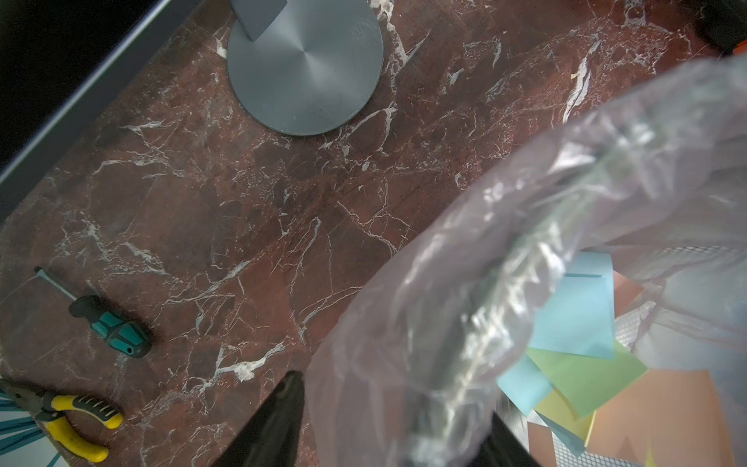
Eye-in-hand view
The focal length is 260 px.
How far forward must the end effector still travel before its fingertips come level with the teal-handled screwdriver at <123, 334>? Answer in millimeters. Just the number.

154

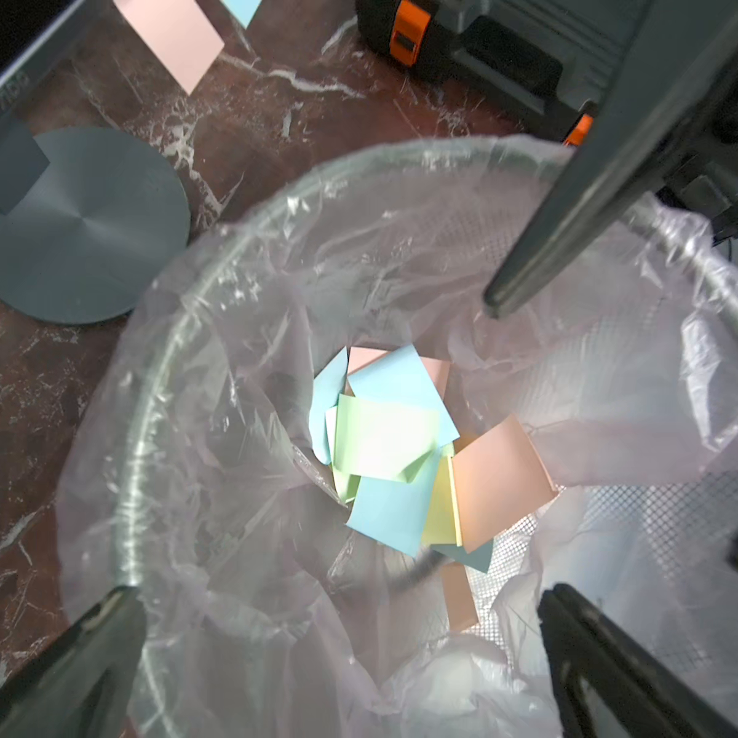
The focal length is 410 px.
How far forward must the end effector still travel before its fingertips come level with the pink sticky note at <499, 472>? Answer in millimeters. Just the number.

141

